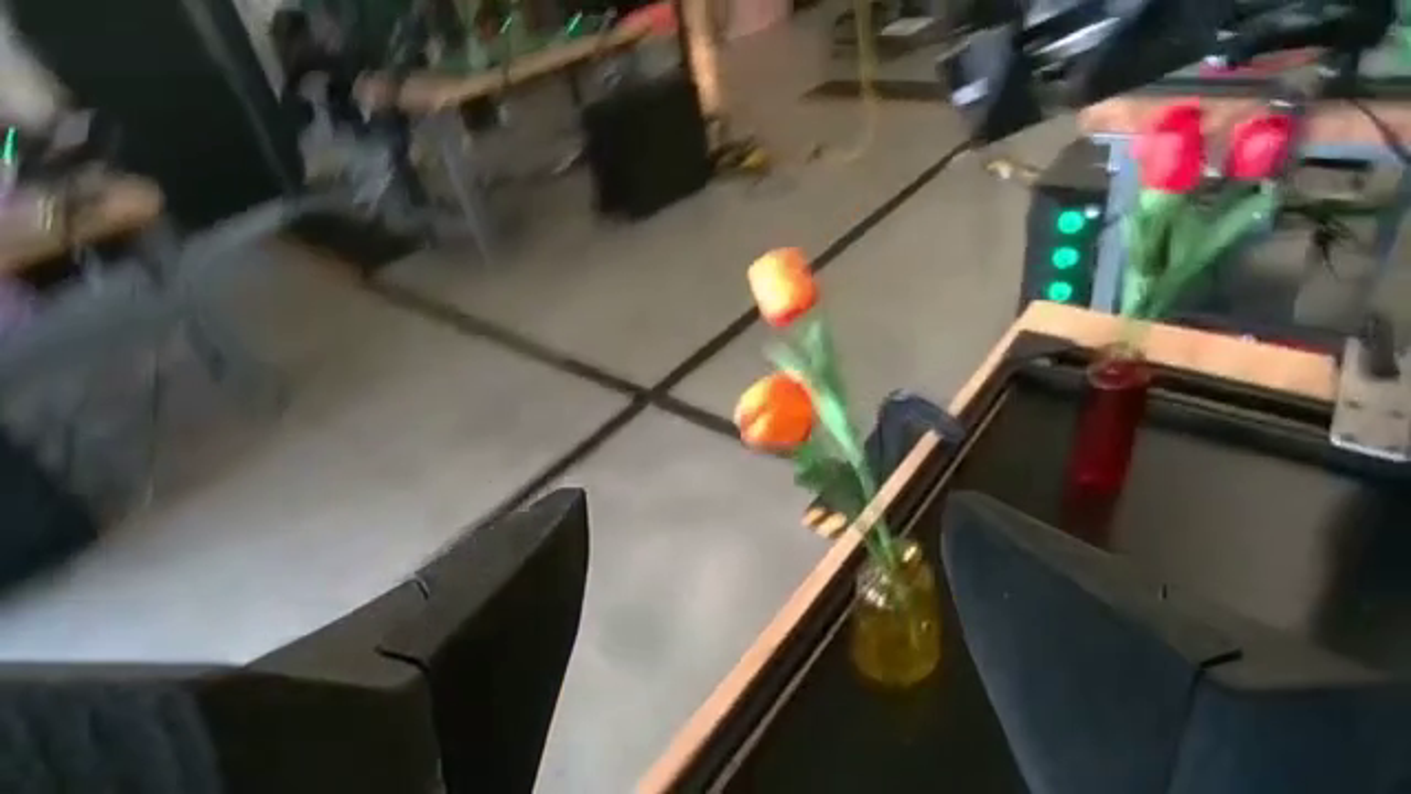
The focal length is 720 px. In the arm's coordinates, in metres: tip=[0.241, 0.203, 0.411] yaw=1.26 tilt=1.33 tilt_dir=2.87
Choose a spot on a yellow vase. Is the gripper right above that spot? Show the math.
Yellow vase: pixel (896, 623)
Spot straight below the gripper: below the picture
Error right in the picture ~ 0.060 m
Error up in the picture ~ 0.254 m
Picture right, in the arm's axes = (cos(yaw), sin(yaw)) = (cos(1.26), sin(1.26)) = (0.306, 0.952)
Picture up, in the arm's axes = (-sin(yaw), cos(yaw)) = (-0.952, 0.306)
Move = error right * picture right + error up * picture up = 0.060 * (0.306, 0.952) + 0.254 * (-0.952, 0.306) = (-0.223, 0.135) m
Goal = tip + move = (0.241, 0.203) + (-0.223, 0.135) = (0.018, 0.338) m
Distance to move = sqrt((-0.223)**2 + 0.135**2) = 0.261 m
Lined up (within 0.02 m)? 0.261 >= 0.02, so no
